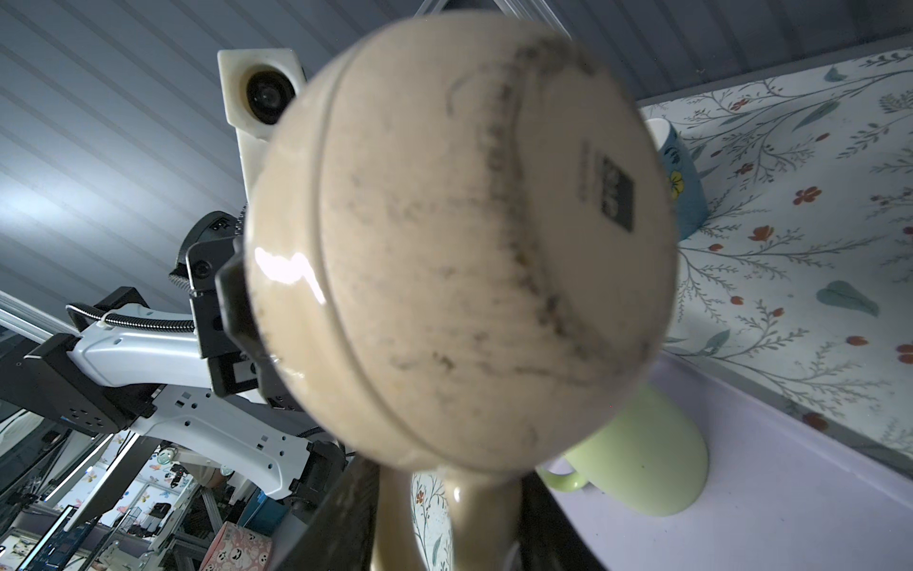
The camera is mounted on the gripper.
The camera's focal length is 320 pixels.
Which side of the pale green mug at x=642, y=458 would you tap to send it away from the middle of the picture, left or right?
Left
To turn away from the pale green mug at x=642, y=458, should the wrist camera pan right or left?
Left
